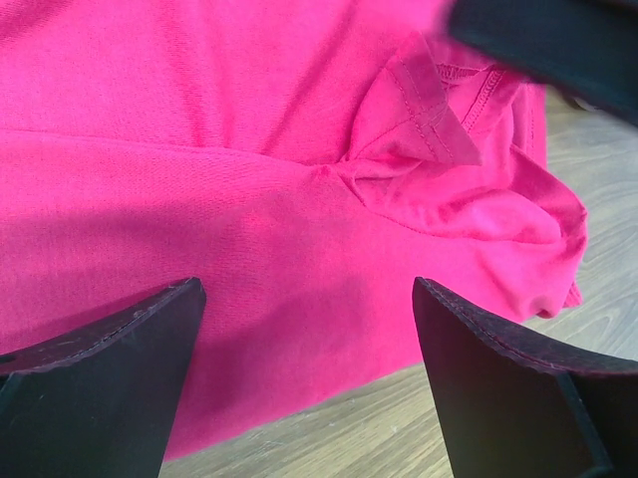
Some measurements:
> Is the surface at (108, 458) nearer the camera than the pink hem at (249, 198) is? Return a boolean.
true
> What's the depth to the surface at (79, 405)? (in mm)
76 mm
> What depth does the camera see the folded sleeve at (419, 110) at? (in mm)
183 mm
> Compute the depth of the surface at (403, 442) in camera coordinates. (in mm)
219 mm
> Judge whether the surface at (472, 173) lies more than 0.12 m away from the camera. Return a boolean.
true
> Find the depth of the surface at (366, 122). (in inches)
7.3 in
